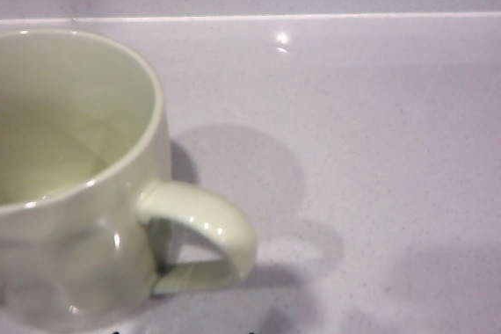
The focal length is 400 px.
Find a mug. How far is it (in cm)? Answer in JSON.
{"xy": [60, 198], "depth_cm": 10.3}
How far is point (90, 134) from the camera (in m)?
0.185
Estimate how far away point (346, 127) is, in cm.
26.6
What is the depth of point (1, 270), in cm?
11.9
